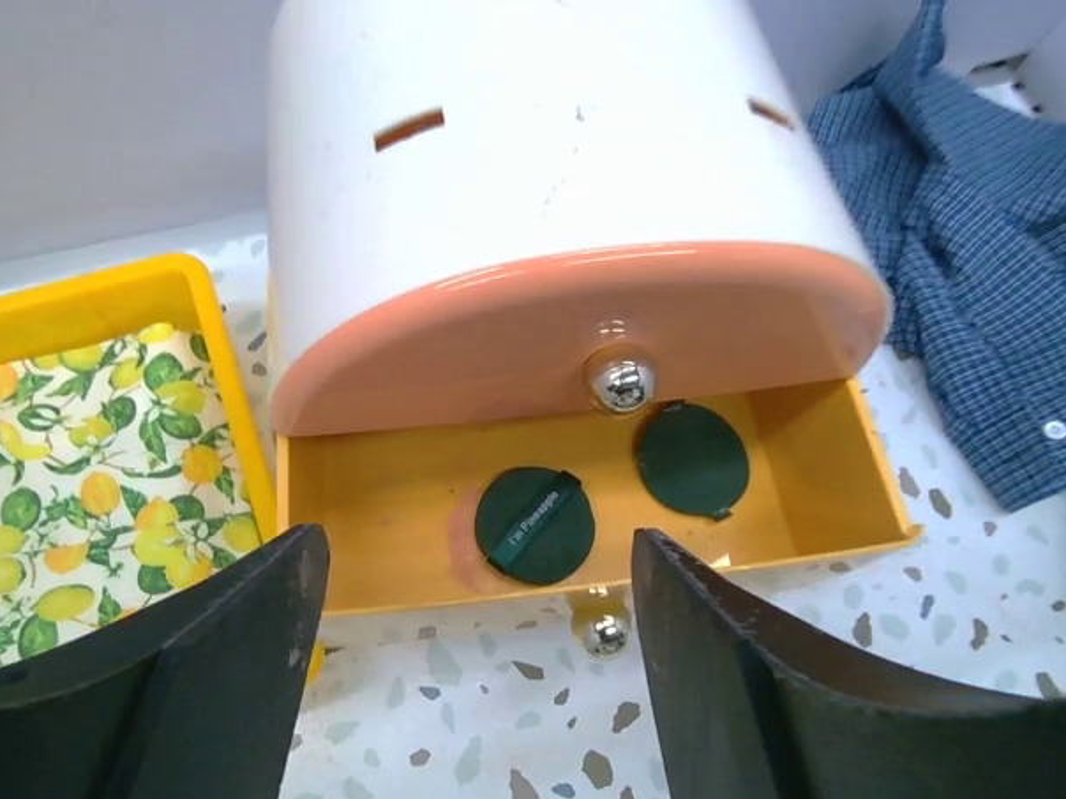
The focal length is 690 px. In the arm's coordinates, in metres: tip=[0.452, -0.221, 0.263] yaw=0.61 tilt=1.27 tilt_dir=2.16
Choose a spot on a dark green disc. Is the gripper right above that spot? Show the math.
Dark green disc: at (533, 524)
Spot straight below the gripper: (466, 609)
Gap right in the image ≈ 0.029 m
Gap up in the image ≈ 0.045 m
Image right, in the arm's axes = (cos(yaw), sin(yaw)) = (cos(0.61), sin(0.61)) = (0.820, 0.573)
Image up, in the arm's axes = (-sin(yaw), cos(yaw)) = (-0.573, 0.820)
Move = gap right · image right + gap up · image up = 0.029 · (0.820, 0.573) + 0.045 · (-0.573, 0.820) = (-0.002, 0.054) m
Goal = tip + move = (0.452, -0.221) + (-0.002, 0.054) = (0.450, -0.167) m
Length of the move = √((-0.002)² + 0.054²) = 0.054 m
Lined up (within 0.02 m)? 0.054 ≥ 0.02, so no
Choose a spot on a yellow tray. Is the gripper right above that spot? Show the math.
Yellow tray: at (392, 494)
Spot straight below the gripper: (466, 609)
Gap right in the image ≈ -0.031 m
Gap up in the image ≈ 0.060 m
Image right, in the arm's axes = (cos(yaw), sin(yaw)) = (cos(0.61), sin(0.61)) = (0.820, 0.573)
Image up, in the arm's axes = (-sin(yaw), cos(yaw)) = (-0.573, 0.820)
Move = gap right · image right + gap up · image up = -0.031 · (0.820, 0.573) + 0.060 · (-0.573, 0.820) = (-0.060, 0.031) m
Goal = tip + move = (0.452, -0.221) + (-0.060, 0.031) = (0.392, -0.190) m
Length of the move = √((-0.060)² + 0.031²) = 0.068 m
Lined up (within 0.02 m)? 0.068 ≥ 0.02, so no
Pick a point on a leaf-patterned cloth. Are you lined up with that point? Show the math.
Leaf-patterned cloth: at (94, 492)
Spot straight below the gripper: (466, 609)
Gap right in the image ≈ -0.194 m
Gap up in the image ≈ 0.080 m
Image right, in the arm's axes = (cos(yaw), sin(yaw)) = (cos(0.61), sin(0.61)) = (0.820, 0.573)
Image up, in the arm's axes = (-sin(yaw), cos(yaw)) = (-0.573, 0.820)
Move = gap right · image right + gap up · image up = -0.194 · (0.820, 0.573) + 0.080 · (-0.573, 0.820) = (-0.205, -0.046) m
Goal = tip + move = (0.452, -0.221) + (-0.205, -0.046) = (0.247, -0.267) m
Length of the move = √((-0.205)² + (-0.046)²) = 0.210 m
Lined up (within 0.02 m)? 0.210 ≥ 0.02, so no
